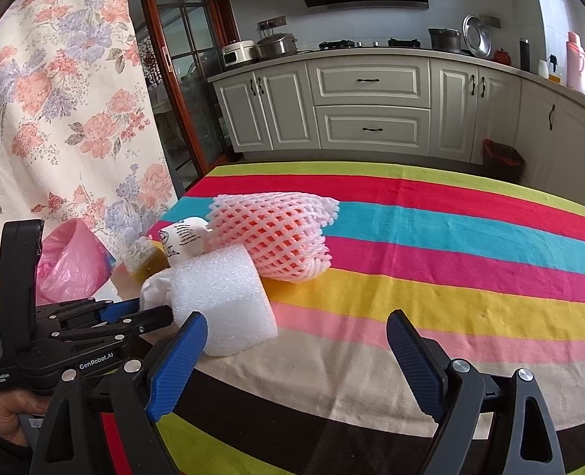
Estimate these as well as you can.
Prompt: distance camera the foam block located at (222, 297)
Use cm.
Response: Around 14.8 centimeters.

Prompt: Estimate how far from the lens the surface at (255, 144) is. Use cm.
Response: Around 188.0 centimeters.

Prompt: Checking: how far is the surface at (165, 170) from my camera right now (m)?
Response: Around 0.627 meters.

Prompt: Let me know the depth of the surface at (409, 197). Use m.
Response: Around 0.290 meters.

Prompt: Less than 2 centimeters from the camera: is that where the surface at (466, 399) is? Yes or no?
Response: No.

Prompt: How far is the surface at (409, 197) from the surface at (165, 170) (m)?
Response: Around 0.624 meters.

